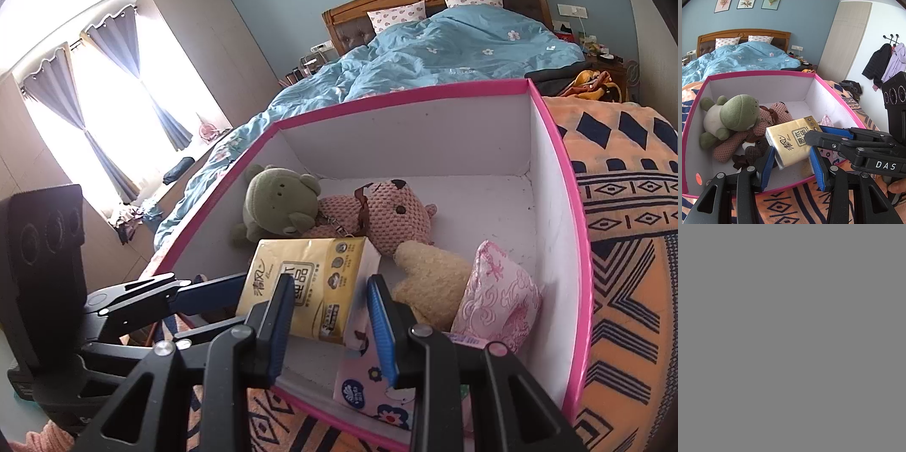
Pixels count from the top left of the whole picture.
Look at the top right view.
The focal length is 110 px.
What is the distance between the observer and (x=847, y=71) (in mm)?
1602

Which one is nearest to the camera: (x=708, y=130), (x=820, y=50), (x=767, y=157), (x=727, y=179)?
(x=727, y=179)

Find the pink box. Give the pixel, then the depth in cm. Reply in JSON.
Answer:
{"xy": [758, 73], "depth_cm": 23.3}

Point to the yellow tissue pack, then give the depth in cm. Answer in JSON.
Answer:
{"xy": [792, 140], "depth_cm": 12.2}

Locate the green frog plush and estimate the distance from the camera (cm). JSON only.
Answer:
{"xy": [735, 112], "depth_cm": 12.7}

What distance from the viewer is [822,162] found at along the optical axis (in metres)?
0.083

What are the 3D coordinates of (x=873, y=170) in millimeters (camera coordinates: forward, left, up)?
(59, -67, -46)

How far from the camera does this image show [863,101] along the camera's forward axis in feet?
4.553

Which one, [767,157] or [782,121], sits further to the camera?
[782,121]

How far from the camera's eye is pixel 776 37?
60.85 inches

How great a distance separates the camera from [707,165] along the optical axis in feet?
0.386

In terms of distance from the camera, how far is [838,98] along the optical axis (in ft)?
0.764

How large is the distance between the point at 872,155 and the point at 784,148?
0.089 m

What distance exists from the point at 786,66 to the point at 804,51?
1257mm

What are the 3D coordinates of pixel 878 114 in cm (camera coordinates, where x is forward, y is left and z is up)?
(116.3, -118.9, -0.1)

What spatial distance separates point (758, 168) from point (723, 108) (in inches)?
4.15

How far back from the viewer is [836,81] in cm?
186.2

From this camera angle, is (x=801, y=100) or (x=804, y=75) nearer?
(x=804, y=75)

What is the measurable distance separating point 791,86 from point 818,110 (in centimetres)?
10.2

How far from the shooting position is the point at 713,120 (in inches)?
5.19
